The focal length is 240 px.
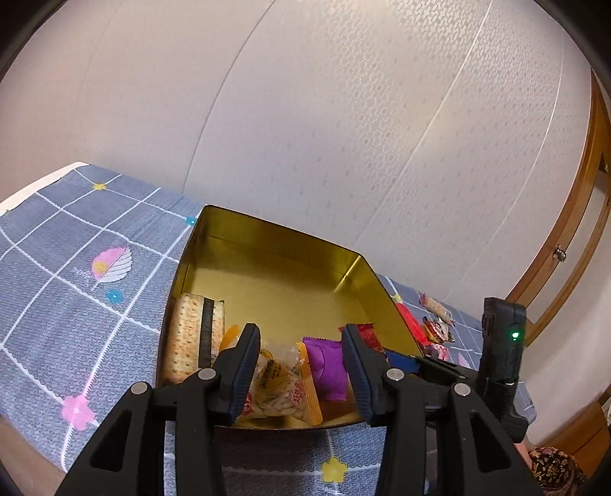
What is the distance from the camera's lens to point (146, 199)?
1.058 feet

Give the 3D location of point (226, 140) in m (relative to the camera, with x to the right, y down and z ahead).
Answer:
(-0.138, -0.227, 0.376)

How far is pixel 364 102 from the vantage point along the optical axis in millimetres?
347

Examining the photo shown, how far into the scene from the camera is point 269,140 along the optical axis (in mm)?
384

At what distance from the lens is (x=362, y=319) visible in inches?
13.40

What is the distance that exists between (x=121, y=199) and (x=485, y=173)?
77.3 centimetres

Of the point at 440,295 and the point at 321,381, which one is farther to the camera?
the point at 440,295

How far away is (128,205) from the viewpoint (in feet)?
0.935

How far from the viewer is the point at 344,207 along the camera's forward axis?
468 mm

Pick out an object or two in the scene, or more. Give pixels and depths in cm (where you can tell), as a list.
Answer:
- clear orange-edged snack bag (283,385)
- purple packet (328,366): 19.6 cm
- gold tin (214,244): 31.8 cm
- cracker pack (191,336): 16.5 cm

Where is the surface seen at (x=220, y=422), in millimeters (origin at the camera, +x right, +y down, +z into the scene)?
(-28, 55, 64)

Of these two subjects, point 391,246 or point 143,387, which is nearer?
point 143,387

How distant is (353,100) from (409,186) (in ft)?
0.707

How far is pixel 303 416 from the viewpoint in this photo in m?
0.154

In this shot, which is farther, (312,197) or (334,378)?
(312,197)

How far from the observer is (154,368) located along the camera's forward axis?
149mm

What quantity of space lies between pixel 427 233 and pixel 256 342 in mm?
531

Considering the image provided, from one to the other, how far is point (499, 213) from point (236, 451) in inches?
29.88
